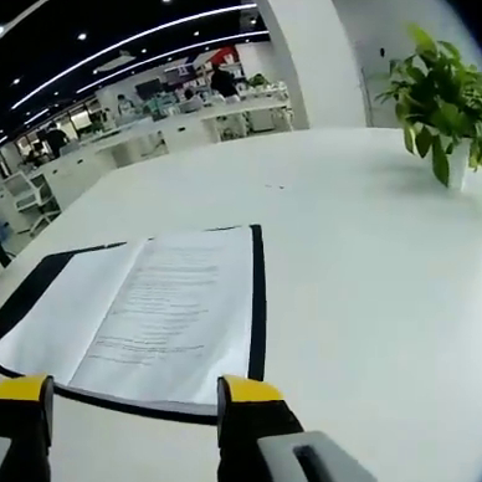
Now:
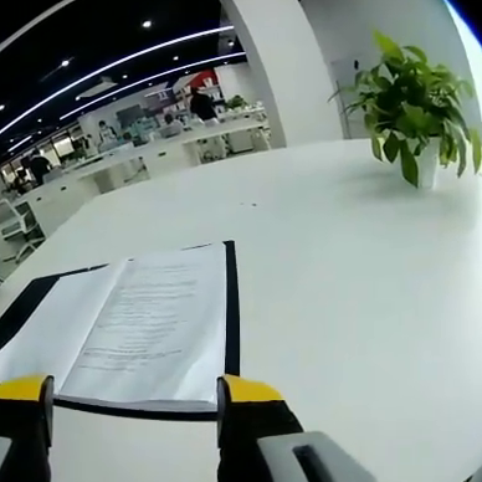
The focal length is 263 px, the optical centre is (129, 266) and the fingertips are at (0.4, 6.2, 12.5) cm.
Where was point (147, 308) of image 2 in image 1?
[166, 295]
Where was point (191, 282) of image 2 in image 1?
[215, 268]
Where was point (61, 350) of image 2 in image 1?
[73, 337]
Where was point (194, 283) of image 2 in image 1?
[217, 269]
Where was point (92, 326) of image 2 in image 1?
[107, 311]
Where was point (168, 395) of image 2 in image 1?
[187, 396]
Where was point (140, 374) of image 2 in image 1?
[158, 369]
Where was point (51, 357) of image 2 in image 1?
[62, 343]
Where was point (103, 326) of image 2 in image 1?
[119, 312]
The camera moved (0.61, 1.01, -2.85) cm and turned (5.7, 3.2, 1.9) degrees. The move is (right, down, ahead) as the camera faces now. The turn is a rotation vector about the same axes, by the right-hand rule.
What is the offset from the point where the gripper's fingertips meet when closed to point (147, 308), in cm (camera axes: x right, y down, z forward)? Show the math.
Same point in image 1: (166, 295)
Lens distortion: too large to triangulate
Depth ≈ 35.9 cm
Right of the camera = (x - centre x) · depth / focal length = (147 - 129) · 35.9 / 263 = 2.5 cm
Down from the camera = (y - centre y) · depth / focal length = (308 - 266) · 35.9 / 263 = 5.7 cm
From the fingertips = (right, down, depth) - fingertips = (2.5, 5.7, 35.9) - (0.4, 6.2, 12.5) = (2.1, -0.5, 23.4) cm
Is that point where the fingertips would close? no
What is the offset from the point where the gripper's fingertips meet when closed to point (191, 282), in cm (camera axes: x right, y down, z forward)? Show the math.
Same point in image 1: (215, 268)
Lens distortion: small
Corrected for the turn = (215, 268) rotated by (-5.7, -3.2, -1.9) degrees = (200, 291)
Disparity in x = 200 - 191 = 9 px, too small to triangulate
Depth ≈ 37.4 cm
Right of the camera ≈ 9.0 cm
Down from the camera ≈ 2.3 cm
From the fingertips = (right, down, depth) - fingertips = (9.0, 2.3, 37.4) - (0.4, 6.2, 12.5) = (8.6, -3.9, 24.9) cm
Is that point where the fingertips would close? no
